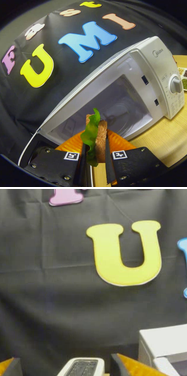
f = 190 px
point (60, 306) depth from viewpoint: 79.9 cm
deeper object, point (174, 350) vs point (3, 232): point (3, 232)
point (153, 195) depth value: 87.6 cm
